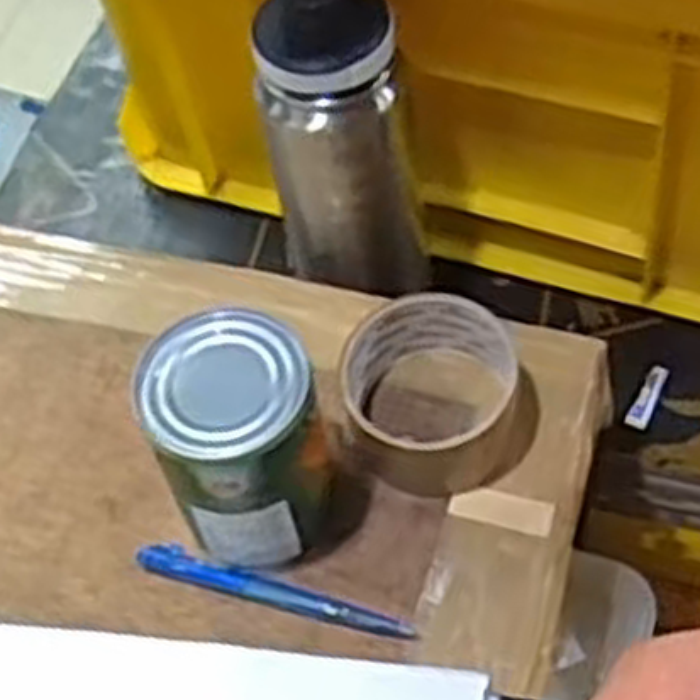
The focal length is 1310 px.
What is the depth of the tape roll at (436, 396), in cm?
61.7
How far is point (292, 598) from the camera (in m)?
0.580
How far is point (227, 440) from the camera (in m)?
0.532
